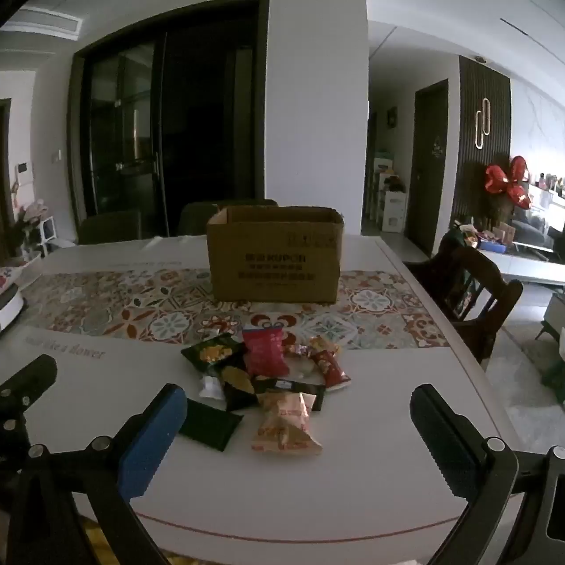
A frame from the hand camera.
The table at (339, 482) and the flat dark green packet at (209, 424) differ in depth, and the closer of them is the table.
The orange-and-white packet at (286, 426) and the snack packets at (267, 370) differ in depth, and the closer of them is the orange-and-white packet.
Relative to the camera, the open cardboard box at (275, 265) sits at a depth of 45.7 centimeters.
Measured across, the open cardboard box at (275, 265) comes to 22.8 centimeters.
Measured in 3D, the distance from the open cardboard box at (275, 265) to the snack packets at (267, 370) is 19.3 centimeters.
